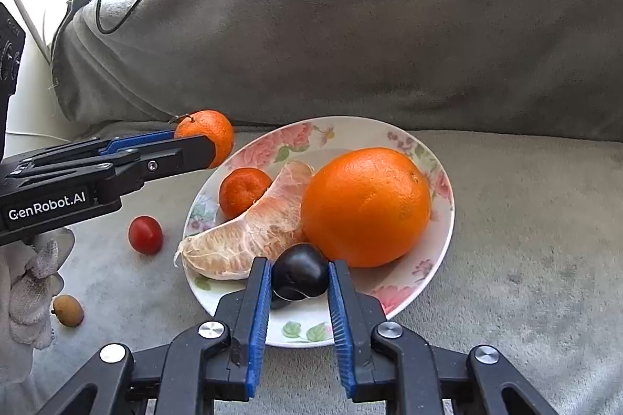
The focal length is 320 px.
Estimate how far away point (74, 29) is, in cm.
31.7
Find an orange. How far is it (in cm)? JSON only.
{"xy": [366, 205], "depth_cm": 14.8}
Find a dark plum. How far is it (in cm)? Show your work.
Pixel: (302, 275)
Opposite edges: (299, 243), (299, 300)
Size in pixels = 300 − 243 = 57 px
Real size ≈ 2.2 cm
Depth = focal length × real size / size in pixels = 320 × 2.2 / 57 = 12.4 cm
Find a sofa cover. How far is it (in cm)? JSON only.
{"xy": [556, 275], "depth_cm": 14.4}
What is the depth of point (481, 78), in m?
0.21
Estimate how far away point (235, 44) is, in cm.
24.9
